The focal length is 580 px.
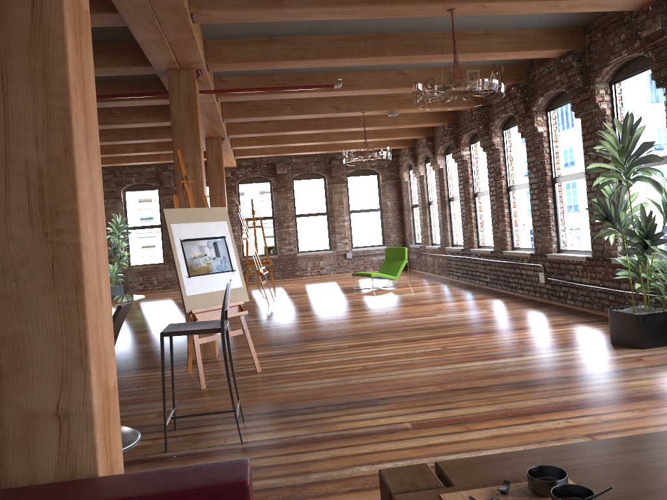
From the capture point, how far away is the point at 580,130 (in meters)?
7.36

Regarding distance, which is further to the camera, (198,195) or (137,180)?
(137,180)

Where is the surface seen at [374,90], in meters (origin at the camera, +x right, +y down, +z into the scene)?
(0.56, -1.83, 7.95)

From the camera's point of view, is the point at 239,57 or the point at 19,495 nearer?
the point at 19,495

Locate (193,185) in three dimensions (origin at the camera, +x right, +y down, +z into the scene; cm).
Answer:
(-148, -40, 610)

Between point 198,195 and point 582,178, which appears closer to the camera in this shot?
point 198,195

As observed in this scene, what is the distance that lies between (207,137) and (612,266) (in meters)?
6.89

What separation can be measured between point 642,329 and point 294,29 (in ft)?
14.5

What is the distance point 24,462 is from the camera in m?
1.71

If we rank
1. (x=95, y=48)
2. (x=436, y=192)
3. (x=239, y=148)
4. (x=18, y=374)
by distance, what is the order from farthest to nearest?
(x=436, y=192)
(x=239, y=148)
(x=95, y=48)
(x=18, y=374)

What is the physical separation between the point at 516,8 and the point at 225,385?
4220 mm

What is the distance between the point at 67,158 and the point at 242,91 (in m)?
5.45

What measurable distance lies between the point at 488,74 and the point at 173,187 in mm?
11603

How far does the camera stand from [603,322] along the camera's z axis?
21.0 feet

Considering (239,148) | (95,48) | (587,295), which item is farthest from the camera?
(239,148)

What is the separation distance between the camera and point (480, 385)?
4.35 metres

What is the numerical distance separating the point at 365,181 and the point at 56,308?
566 inches

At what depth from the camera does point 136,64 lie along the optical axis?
6.05 metres

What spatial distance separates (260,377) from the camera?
16.9ft

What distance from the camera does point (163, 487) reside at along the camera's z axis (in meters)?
1.57

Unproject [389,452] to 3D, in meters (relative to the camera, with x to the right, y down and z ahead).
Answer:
(0.31, 1.28, 3.21)

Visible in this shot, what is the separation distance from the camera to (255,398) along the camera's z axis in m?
4.48

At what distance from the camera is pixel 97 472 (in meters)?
1.74
